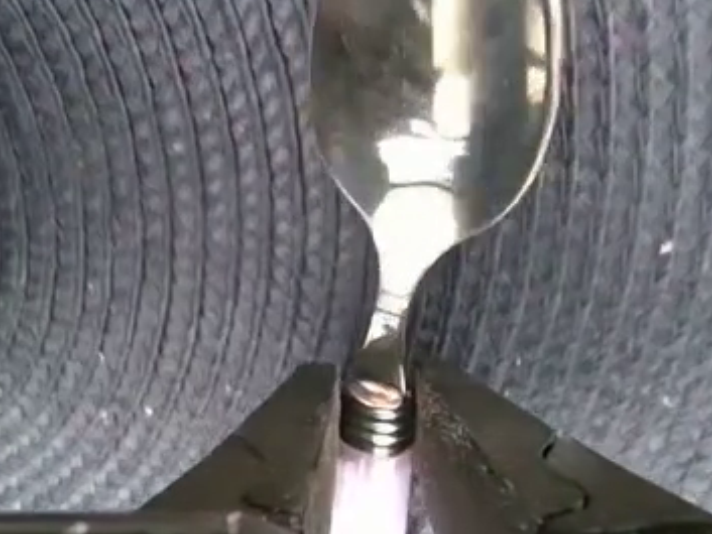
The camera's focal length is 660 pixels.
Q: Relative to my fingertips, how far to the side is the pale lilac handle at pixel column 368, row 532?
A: 3 mm left
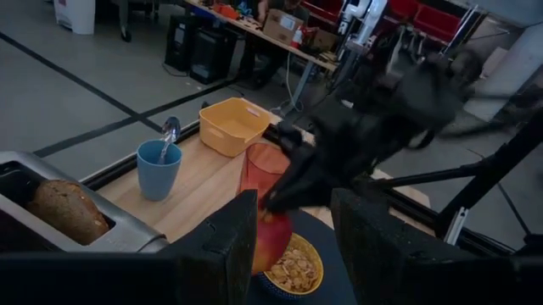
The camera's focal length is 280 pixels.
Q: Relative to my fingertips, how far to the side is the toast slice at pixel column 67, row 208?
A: 209 mm left
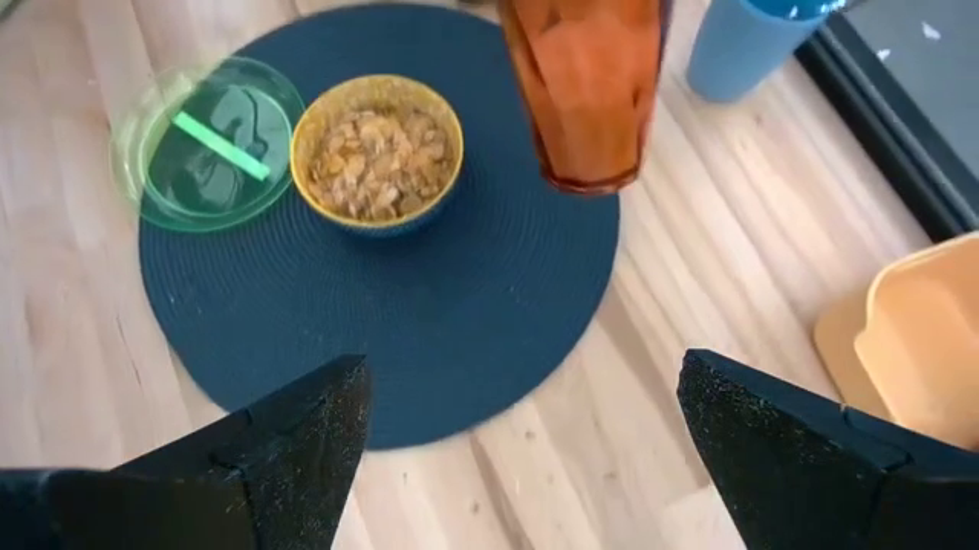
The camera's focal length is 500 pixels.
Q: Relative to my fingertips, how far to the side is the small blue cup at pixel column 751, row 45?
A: 179 mm right
